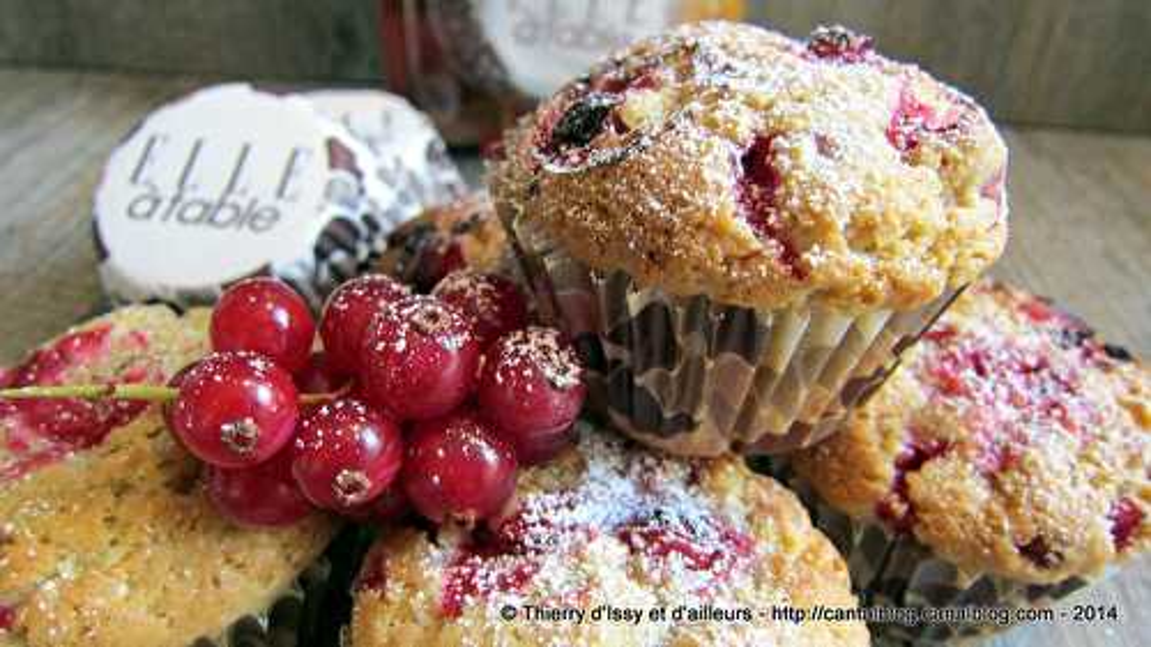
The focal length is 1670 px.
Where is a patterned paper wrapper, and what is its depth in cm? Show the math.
Pixel: (714, 358)
Edges: (544, 316), (875, 385)
Span in the image = sqrt((875 - 544)**2 + (385 - 316)**2) = 338 px
Physical span ~ 4.7 cm
Distance from the camera = focal length * physical span / span in the image = 1670 * 4.7 / 338 = 23.2 cm
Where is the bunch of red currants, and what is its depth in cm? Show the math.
Pixel: (378, 404)
Edges: (166, 413), (581, 385)
Span in the image = sqrt((581 - 166)**2 + (413 - 385)**2) = 416 px
Physical span ~ 5.4 cm
Distance from the camera = focal length * physical span / span in the image = 1670 * 5.4 / 416 = 21.7 cm
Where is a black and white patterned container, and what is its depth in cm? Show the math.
Pixel: (242, 201)
Edges: (95, 215), (454, 178)
Span in the image = sqrt((454 - 95)**2 + (215 - 178)**2) = 361 px
Physical span ~ 6.9 cm
Distance from the camera = focal length * physical span / span in the image = 1670 * 6.9 / 361 = 31.9 cm
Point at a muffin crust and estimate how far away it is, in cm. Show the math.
Pixel: (611, 558)
Edges: (362, 576), (827, 544)
Span in the image = sqrt((827 - 362)**2 + (576 - 544)**2) = 466 px
Physical span ~ 6.3 cm
Distance from the camera = focal length * physical span / span in the image = 1670 * 6.3 / 466 = 22.6 cm
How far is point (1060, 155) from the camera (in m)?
0.42
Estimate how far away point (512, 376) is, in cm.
21.9
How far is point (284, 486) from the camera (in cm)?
21.9
